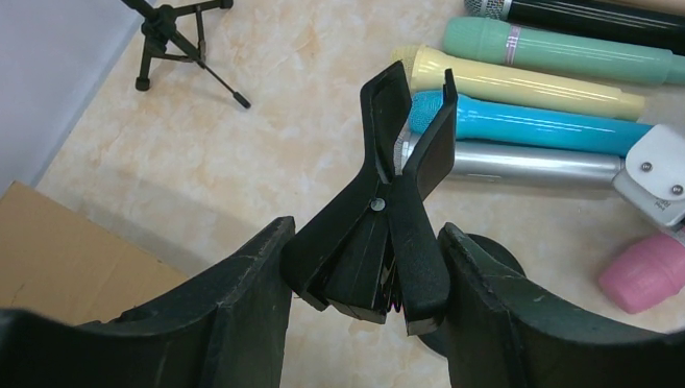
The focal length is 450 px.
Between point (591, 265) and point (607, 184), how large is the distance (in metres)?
0.071

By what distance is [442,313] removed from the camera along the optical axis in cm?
9.4

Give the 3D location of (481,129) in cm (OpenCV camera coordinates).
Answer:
(12.6, -5.8, 40.2)

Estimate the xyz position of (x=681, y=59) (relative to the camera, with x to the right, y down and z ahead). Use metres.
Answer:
(0.297, -0.117, 0.372)

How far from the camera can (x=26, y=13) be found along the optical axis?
532 mm

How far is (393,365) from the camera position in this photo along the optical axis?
407 millimetres

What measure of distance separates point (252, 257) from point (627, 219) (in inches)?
15.05

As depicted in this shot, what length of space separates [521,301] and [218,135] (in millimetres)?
489

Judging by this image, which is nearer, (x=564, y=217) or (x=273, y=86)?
(x=564, y=217)

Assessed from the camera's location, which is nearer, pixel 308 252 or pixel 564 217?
pixel 308 252

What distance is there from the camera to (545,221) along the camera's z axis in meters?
0.398

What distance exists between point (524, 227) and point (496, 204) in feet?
0.106

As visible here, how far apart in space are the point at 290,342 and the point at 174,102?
1.711ft

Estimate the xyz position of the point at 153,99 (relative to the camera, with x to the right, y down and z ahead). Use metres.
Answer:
(-0.238, -0.119, 0.573)

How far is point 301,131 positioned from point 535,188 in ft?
0.814

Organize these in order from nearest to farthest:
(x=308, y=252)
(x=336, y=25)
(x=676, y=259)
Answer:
(x=308, y=252) → (x=676, y=259) → (x=336, y=25)

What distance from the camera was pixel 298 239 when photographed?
121 millimetres

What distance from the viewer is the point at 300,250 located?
11.8 centimetres

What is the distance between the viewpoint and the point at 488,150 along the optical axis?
39.8 centimetres

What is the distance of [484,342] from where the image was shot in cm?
6.1

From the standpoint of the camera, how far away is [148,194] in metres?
0.537

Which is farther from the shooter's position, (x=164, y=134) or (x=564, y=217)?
(x=164, y=134)

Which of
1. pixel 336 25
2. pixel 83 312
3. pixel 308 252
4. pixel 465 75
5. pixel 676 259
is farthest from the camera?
pixel 336 25
